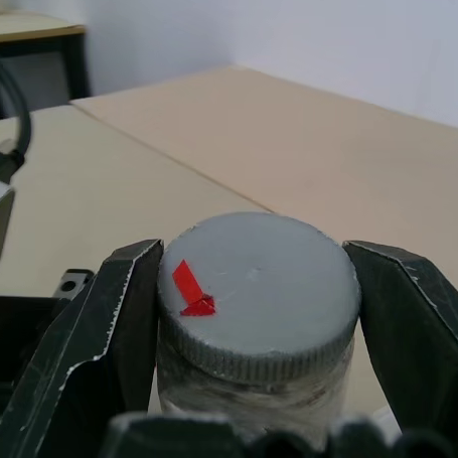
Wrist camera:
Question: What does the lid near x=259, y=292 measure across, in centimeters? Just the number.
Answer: 4.3

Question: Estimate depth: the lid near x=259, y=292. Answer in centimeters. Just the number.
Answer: 8.3

